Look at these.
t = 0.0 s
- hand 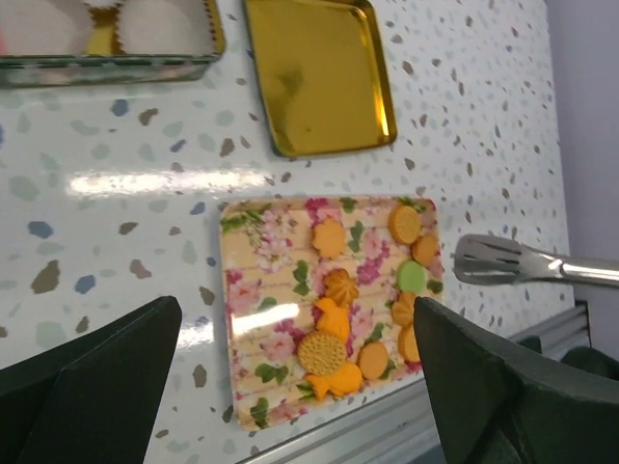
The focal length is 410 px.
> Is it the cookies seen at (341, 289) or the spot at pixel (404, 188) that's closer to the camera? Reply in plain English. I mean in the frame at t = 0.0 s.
Of the cookies seen at (341, 289) and the spot at pixel (404, 188), the one in front from the camera's view is the cookies seen at (341, 289).
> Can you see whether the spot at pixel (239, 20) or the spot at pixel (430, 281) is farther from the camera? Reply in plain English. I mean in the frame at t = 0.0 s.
Given the spot at pixel (239, 20) and the spot at pixel (430, 281), the farther one from the lens is the spot at pixel (430, 281).
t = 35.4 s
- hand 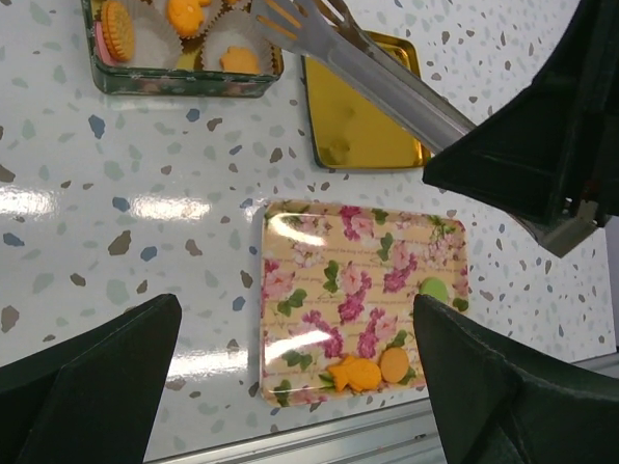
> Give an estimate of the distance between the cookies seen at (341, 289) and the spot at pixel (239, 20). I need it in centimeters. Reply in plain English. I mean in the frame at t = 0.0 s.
In the real scene, the cookies seen at (341, 289) and the spot at pixel (239, 20) are separated by 28.7 cm, point to point.
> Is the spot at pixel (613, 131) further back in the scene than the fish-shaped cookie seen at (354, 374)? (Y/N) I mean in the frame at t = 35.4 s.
N
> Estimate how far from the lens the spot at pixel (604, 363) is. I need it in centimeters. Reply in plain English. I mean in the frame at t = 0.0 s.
The photo places the spot at pixel (604, 363) at a depth of 49.8 cm.
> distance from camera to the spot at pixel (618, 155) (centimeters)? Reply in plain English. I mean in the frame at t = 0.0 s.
The camera sees the spot at pixel (618, 155) at a depth of 70.2 cm.
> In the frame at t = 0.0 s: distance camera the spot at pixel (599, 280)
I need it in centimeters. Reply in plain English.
The camera is separated from the spot at pixel (599, 280) by 31.4 cm.
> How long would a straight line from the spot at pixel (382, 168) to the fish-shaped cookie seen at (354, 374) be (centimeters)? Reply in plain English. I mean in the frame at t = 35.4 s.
The straight-line distance between the spot at pixel (382, 168) and the fish-shaped cookie seen at (354, 374) is 25.1 cm.
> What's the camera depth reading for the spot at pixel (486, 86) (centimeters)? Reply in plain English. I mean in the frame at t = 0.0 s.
The depth of the spot at pixel (486, 86) is 62.8 cm.
